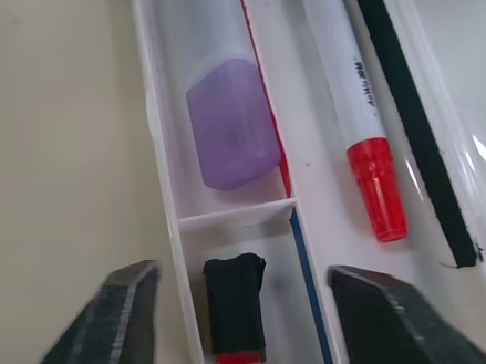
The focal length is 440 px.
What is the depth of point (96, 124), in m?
0.15
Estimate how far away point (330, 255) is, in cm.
13.9
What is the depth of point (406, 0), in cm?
15.4
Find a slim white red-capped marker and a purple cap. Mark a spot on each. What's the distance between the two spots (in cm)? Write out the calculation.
Slim white red-capped marker: pixel (352, 95), depth ≈ 14.4 cm
Purple cap: pixel (219, 89), depth ≈ 13.7 cm
Difference in the image plane ≈ 4.4 cm
Depth difference = 14.4 - 13.7 = 0.7 cm
Distance = √(difference in the image plane² + depth difference²) = √(4.4² + 0.7²) = 4.5 cm
